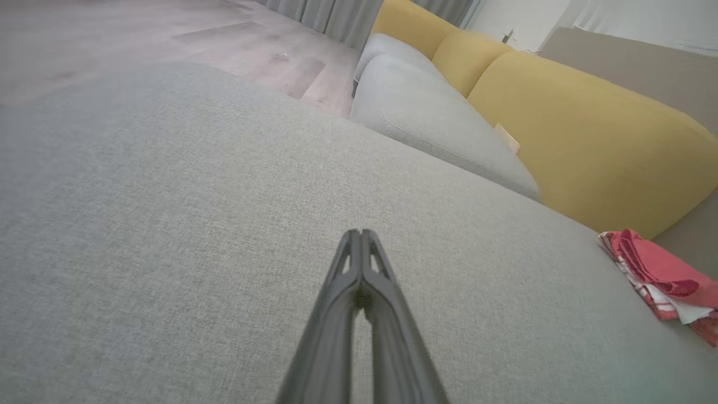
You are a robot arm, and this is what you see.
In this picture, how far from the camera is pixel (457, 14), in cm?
Roughly 316.9 cm from the viewpoint.
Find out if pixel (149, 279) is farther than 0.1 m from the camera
yes
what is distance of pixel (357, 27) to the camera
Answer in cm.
Close to 328.4 cm.
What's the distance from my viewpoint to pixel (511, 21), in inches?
Somewhere near 80.9 in.
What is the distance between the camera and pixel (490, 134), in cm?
It's about 95.1 cm away.
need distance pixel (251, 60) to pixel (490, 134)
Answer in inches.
Just about 55.2 in.
